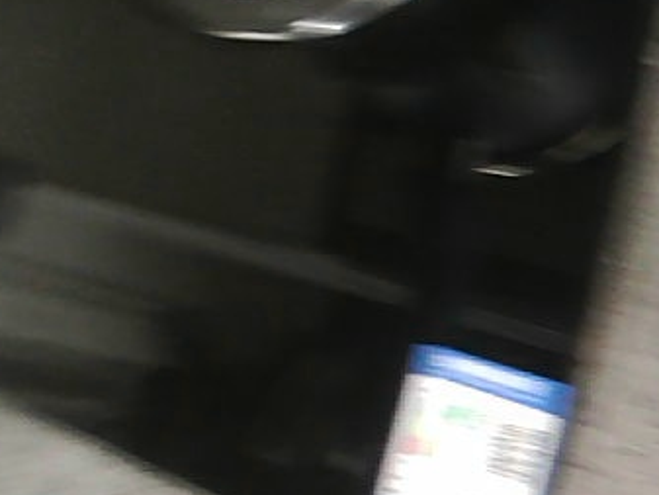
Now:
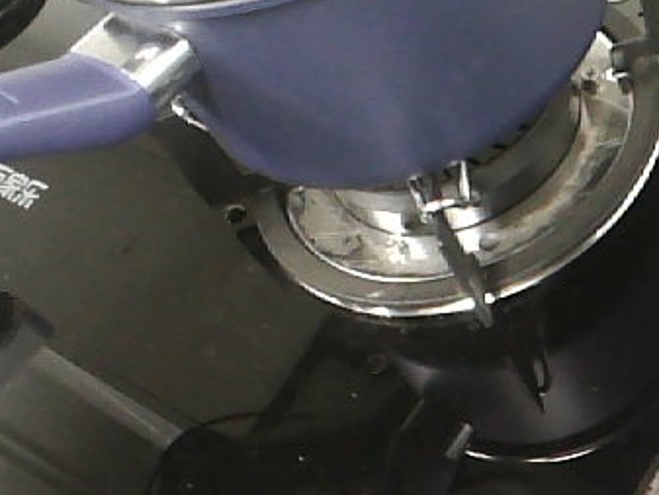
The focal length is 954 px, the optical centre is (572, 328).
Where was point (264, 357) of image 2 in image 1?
[233, 129]
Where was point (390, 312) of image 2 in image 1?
[338, 37]
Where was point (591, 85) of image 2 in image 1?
out of view
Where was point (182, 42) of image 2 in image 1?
out of view
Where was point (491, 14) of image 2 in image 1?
out of view
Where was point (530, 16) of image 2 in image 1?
out of view
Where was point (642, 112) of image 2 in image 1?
out of view
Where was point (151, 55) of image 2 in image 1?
out of view
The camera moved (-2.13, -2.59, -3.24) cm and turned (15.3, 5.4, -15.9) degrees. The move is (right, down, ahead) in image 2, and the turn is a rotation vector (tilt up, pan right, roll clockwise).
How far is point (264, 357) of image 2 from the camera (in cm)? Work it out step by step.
In image 1: (233, 129)
Lens distortion: small
Without the rotation = (233, 129) rotated by (-15.3, -5.4, 15.9) degrees = (175, 283)
Parallax in x = 175 - 264 = -89 px
Pixels from centre = 175 - 572 = -397 px
Depth = (focal length · move right - pixels from centre · move ahead) / parallax = (954 · (-2.13) - (-397) · (-3.24)) / (-89) = (-2032.02 - 1286.28) / (-89) = -3318.3 / (-89) = 37.3 cm
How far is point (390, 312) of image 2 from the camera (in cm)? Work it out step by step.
In image 1: (338, 37)
Lens distortion: small
Without the rotation = (338, 37) rotated by (-15.3, -5.4, 15.9) degrees = (308, 231)
Parallax in x = 308 - 390 = -82 px
Pixels from centre = 308 - 572 = -264 px
Depth = (focal length · move right - pixels from centre · move ahead) / parallax = (954 · (-2.13) - (-264) · (-3.24)) / (-82) = (-2032.02 - 855.36) / (-82) = -2887.38 / (-82) = 35.2 cm
